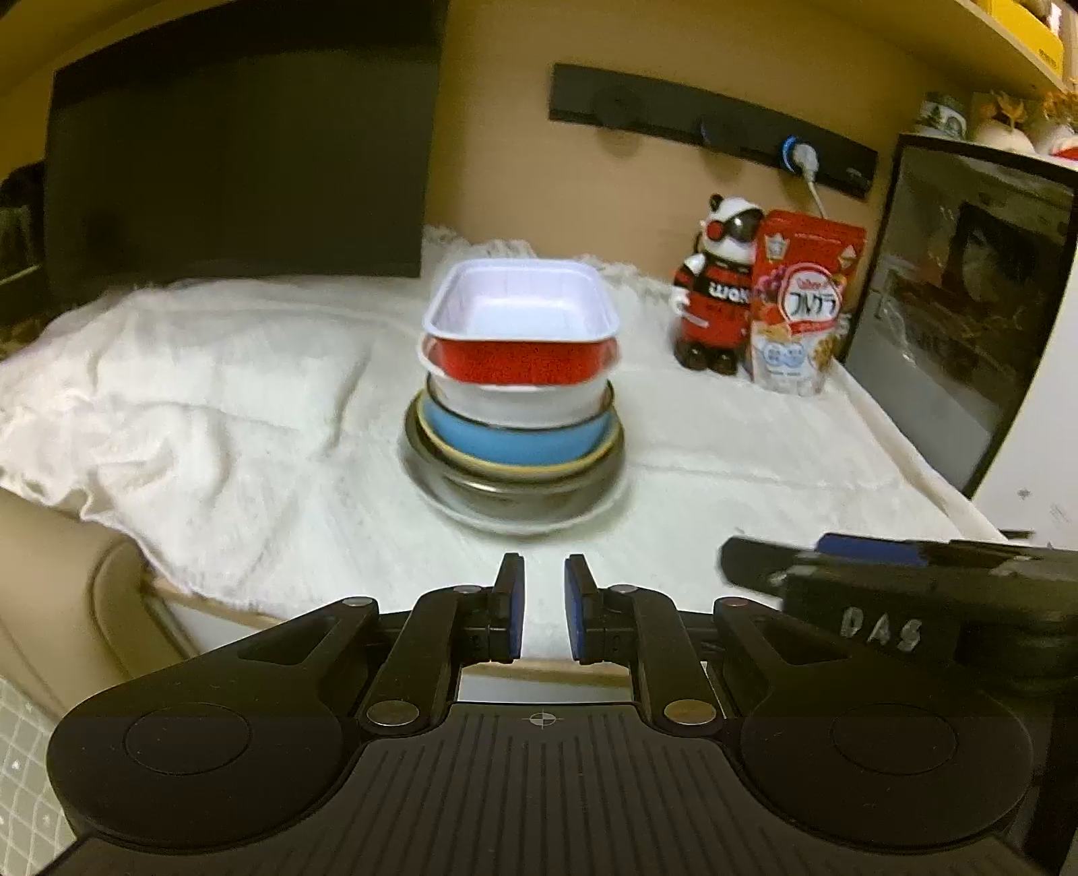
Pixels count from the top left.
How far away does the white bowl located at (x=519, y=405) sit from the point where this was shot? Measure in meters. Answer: I'd estimate 0.315 m.
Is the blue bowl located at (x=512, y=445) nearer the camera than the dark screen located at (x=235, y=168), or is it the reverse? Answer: Going with the blue bowl.
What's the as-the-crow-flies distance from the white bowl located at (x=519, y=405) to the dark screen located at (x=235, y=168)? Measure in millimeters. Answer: Approximately 556 mm.
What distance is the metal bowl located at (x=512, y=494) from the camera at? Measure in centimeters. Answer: Roughly 33.2 cm from the viewpoint.
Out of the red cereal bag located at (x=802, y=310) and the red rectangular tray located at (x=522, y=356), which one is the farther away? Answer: the red cereal bag
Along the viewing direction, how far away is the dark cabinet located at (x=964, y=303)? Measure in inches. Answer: I'd say 16.4 in.
